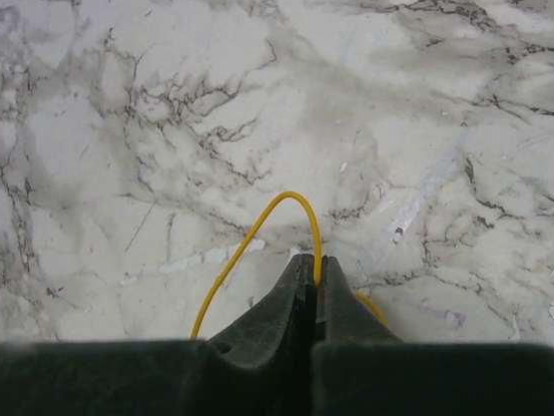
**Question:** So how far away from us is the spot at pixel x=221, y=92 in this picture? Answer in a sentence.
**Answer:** From the look of it, the spot at pixel x=221, y=92 is 24.2 cm from the camera.

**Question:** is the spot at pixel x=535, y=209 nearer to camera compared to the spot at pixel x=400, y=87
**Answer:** yes

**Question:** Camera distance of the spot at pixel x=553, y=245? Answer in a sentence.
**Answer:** The distance between the lens and the spot at pixel x=553, y=245 is 13.3 cm.

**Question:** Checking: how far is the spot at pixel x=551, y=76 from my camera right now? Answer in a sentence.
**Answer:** The estimated depth of the spot at pixel x=551, y=76 from the camera is 15.1 cm.

